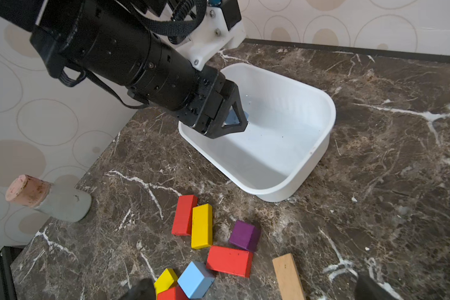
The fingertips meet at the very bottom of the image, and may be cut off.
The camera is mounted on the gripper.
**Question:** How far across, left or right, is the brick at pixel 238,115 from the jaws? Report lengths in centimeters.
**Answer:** Left: 2.5 cm

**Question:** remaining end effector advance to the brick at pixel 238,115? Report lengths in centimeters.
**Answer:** Around 22.1 cm

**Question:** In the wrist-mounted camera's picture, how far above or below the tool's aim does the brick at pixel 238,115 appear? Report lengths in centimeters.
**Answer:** Up: 2.6 cm

